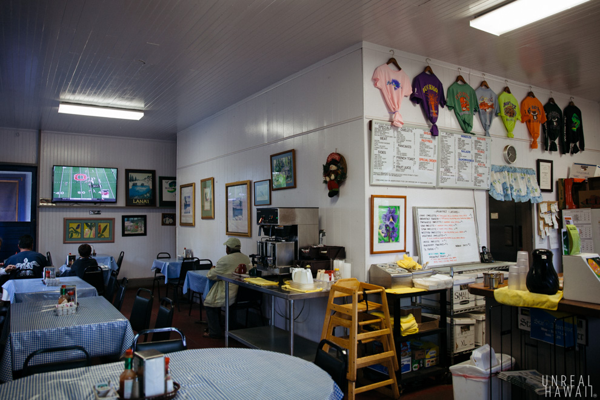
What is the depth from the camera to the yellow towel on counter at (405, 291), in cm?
401.6
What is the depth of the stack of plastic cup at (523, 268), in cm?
297.9
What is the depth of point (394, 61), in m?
4.643
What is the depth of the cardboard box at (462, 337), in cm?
441.8
